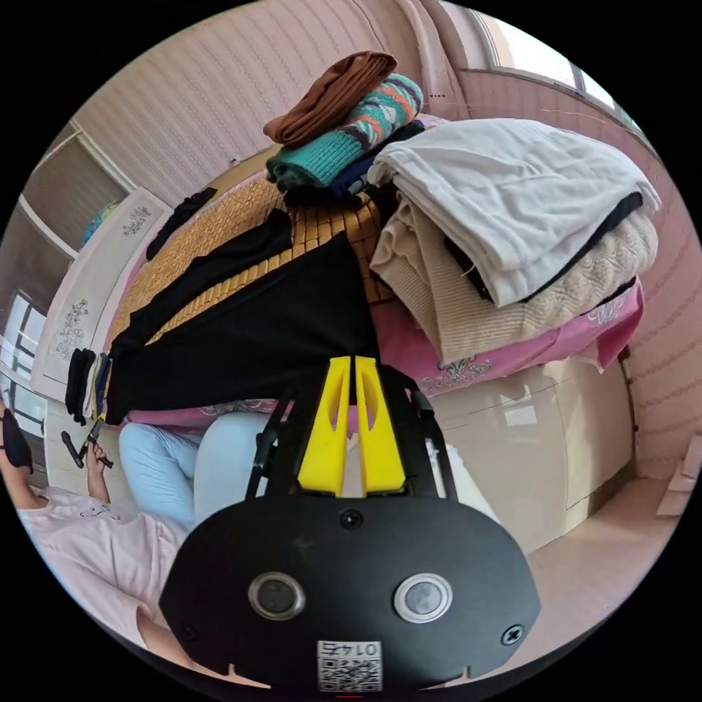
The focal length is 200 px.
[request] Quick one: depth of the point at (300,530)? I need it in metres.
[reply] Around 0.040 m
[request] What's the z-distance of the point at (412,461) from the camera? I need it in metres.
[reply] Around 0.062 m
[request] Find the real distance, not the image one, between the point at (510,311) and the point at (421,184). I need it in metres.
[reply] Around 0.114 m
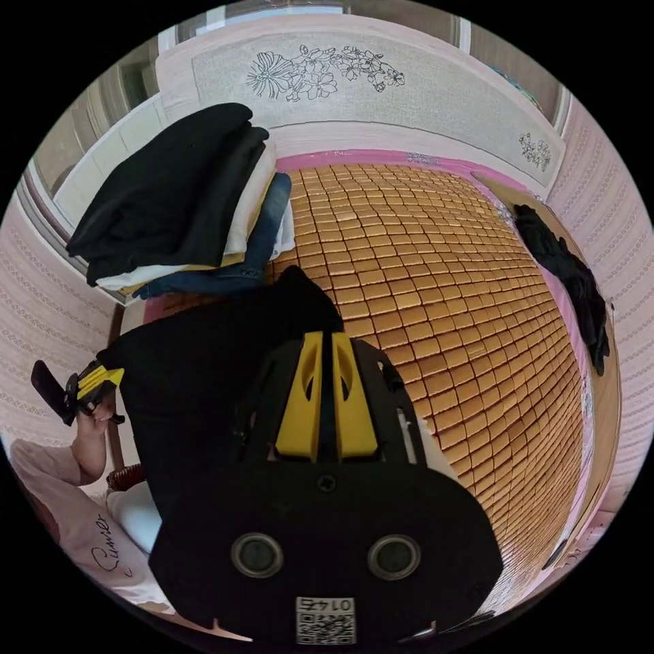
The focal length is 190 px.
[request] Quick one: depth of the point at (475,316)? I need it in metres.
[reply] Around 0.237 m
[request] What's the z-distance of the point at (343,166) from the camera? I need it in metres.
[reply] Around 0.394 m
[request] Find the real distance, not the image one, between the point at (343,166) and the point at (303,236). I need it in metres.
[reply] Around 0.314 m
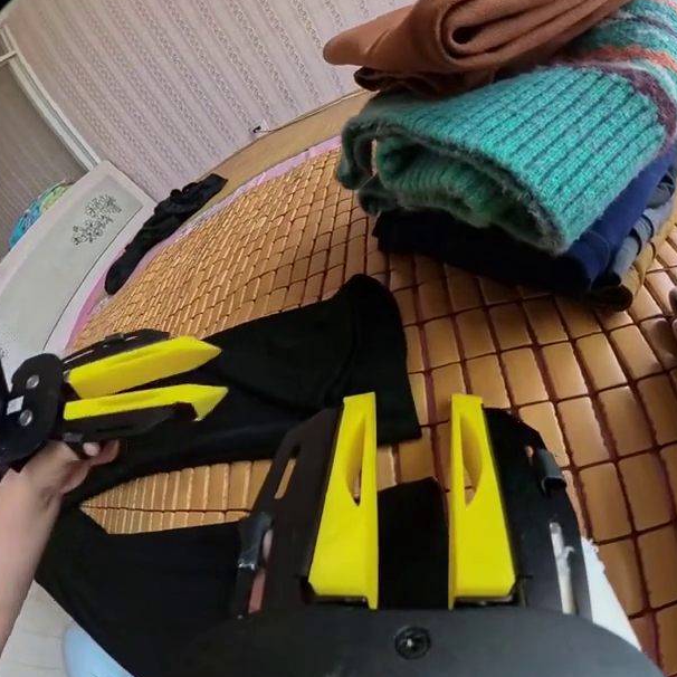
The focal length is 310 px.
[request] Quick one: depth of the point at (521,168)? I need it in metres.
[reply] Around 0.101 m
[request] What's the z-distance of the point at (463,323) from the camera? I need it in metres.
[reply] Around 0.199 m
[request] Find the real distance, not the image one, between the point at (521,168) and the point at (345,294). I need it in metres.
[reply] Around 0.182 m
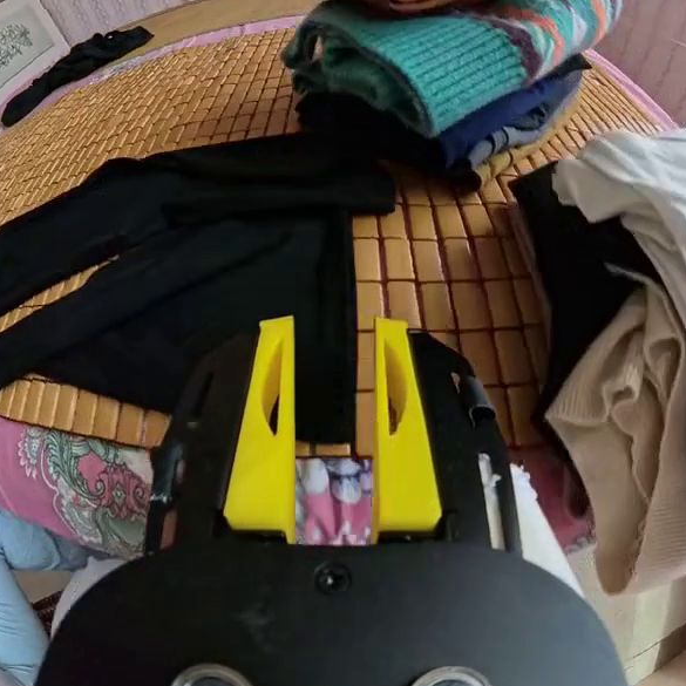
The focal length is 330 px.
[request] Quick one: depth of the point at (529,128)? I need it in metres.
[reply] Around 0.251 m
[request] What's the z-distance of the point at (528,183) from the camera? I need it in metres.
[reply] Around 0.189 m
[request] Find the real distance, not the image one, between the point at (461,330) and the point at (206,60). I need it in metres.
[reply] Around 0.682 m
